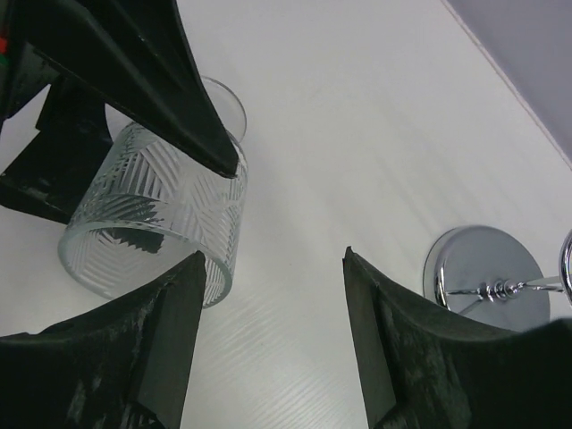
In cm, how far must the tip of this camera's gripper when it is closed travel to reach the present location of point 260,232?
18.3

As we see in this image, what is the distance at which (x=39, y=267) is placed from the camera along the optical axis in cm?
27.5

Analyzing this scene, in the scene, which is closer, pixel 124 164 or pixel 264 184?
pixel 124 164

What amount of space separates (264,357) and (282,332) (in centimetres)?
2.5

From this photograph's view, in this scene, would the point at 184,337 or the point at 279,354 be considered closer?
the point at 184,337

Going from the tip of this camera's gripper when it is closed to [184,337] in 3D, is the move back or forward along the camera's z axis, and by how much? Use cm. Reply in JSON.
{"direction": "back", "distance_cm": 3.0}

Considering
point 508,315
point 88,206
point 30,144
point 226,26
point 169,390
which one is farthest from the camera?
point 226,26

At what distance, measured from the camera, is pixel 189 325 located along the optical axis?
125 millimetres

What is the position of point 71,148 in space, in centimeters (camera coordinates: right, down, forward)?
(-11.0, -3.4, 17.7)

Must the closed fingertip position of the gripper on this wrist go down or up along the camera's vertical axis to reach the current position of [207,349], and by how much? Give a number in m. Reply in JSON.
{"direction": "down", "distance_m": 0.090}

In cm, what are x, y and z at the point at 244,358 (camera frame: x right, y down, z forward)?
(-3.7, 12.0, 29.5)

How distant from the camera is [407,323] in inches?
3.04

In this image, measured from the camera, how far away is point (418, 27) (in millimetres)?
472

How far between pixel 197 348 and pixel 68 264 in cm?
17.6

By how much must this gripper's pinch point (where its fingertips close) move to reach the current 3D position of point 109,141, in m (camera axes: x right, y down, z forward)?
(-0.091, -0.060, 0.041)

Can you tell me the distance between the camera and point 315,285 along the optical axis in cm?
32.9

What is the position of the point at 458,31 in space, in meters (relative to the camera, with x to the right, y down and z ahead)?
(0.242, -0.262, 0.492)

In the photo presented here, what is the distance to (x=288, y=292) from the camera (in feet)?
1.05

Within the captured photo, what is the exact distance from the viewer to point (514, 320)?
1.143 feet

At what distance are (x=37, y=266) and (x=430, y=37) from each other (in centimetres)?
52.2

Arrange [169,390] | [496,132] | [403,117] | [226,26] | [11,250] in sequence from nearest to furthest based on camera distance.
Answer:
[169,390], [11,250], [226,26], [403,117], [496,132]

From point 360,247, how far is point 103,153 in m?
0.25

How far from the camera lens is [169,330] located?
0.344 ft

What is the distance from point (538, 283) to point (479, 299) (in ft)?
0.18

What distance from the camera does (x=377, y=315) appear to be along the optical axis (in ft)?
0.31

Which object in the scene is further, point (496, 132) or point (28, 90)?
point (496, 132)

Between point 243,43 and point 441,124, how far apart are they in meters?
0.26
